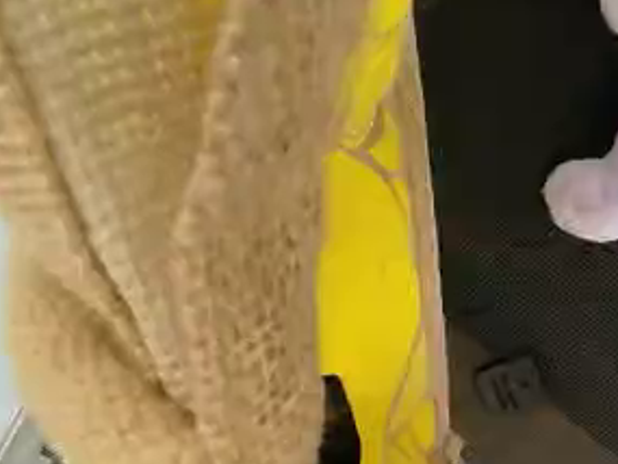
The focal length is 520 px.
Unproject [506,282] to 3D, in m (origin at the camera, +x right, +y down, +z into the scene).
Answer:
(0.190, 0.052, 0.521)

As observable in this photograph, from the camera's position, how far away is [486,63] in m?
0.479

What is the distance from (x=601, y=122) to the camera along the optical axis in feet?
1.595

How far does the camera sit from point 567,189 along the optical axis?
0.467 m

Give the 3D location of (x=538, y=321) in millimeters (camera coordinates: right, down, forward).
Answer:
(226, 91, 528)

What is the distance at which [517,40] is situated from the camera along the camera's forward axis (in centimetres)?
47.4

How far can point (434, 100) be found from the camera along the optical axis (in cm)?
48.6

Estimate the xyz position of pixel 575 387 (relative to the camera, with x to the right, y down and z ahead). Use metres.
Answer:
(0.271, 0.161, 0.542)

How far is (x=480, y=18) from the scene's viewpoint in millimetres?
472

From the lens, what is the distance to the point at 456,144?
0.494 m

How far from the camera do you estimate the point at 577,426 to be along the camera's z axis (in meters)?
0.552

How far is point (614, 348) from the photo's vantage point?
531 millimetres
